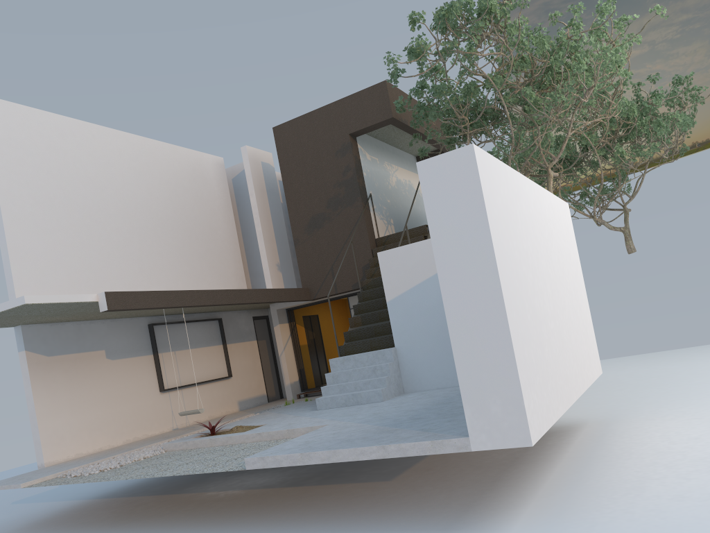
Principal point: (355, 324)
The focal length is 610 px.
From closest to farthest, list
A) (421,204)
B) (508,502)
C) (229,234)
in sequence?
(508,502) → (229,234) → (421,204)

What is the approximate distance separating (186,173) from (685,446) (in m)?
10.8

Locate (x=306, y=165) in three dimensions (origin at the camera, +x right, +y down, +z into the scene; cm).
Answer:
(-101, -329, 1267)

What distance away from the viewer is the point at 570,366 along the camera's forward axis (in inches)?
254

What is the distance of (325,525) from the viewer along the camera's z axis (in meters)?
5.88

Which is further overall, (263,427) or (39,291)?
(39,291)

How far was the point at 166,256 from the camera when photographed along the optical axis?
12178mm

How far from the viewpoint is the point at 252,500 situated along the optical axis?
7555mm

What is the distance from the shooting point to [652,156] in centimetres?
1463

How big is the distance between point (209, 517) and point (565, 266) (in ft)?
16.8

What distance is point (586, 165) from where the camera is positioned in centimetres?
1629

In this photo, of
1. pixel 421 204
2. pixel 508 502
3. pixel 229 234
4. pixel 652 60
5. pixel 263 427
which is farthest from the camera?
pixel 652 60

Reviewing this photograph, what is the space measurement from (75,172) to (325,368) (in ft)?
23.2

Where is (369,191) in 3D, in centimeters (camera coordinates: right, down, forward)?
(29, -272, 1249)

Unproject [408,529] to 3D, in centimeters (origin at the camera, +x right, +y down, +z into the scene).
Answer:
(46, 176, 526)

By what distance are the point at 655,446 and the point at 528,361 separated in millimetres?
2503

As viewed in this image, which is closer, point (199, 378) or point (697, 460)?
point (697, 460)

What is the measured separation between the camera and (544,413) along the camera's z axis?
5.14m

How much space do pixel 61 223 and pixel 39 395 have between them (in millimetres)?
2906

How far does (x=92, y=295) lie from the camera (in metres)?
8.37

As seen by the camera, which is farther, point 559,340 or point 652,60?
point 652,60

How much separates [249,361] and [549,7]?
55.6ft

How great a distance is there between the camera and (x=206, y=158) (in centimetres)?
1377
